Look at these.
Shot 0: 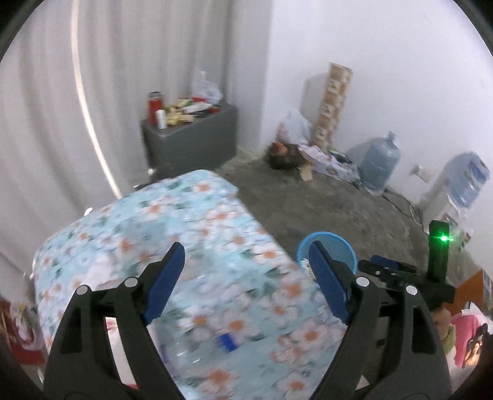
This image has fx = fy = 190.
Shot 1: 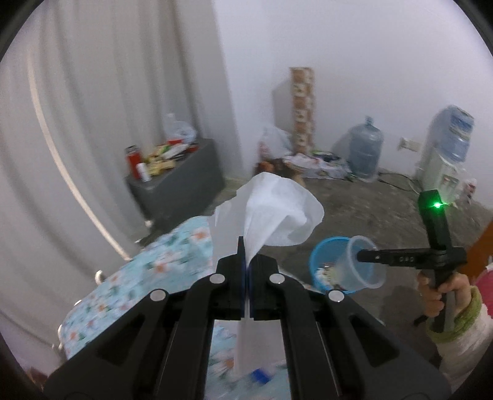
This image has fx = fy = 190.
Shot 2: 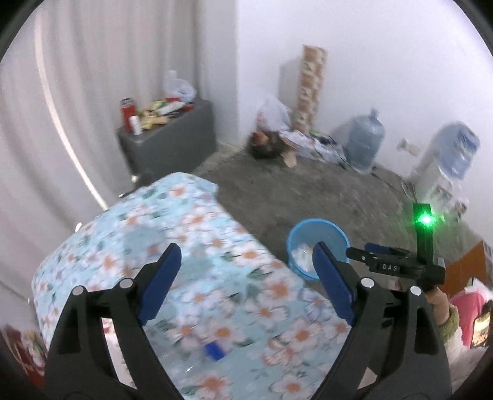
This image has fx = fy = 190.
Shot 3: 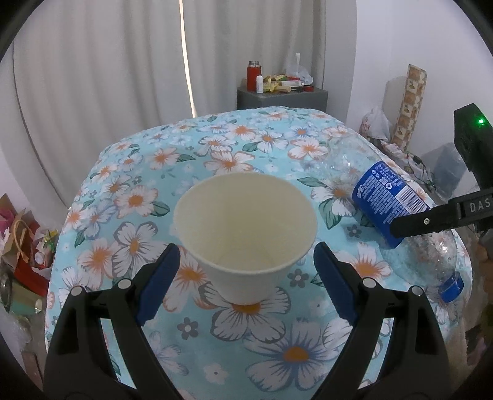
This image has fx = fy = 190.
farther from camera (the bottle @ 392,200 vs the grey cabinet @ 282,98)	grey cabinet
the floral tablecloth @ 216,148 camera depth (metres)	0.319
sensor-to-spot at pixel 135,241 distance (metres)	0.180
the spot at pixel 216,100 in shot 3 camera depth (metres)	1.045
